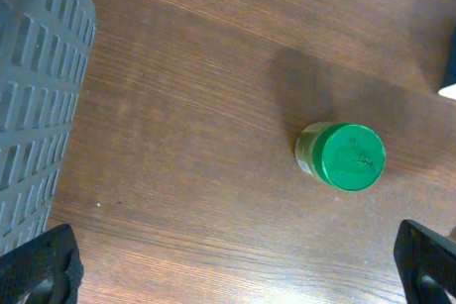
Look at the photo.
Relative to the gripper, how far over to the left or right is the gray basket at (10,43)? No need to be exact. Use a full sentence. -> The side-to-side move that centers the gripper on the gray basket is 0.12 m left.
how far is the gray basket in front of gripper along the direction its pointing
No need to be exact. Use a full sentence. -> Along the tool axis, the gray basket sits beyond the tool tip by 0.09 m.
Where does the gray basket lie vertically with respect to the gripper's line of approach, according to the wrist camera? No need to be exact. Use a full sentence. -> In the tool frame, the gray basket's up/down displacement from the approach line is 0.04 m up.
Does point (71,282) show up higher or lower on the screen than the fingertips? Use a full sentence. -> Point (71,282) is lower in the picture.
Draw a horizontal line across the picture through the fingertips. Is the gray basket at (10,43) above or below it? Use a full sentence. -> In the picture, the gray basket at (10,43) is above the fingertips.
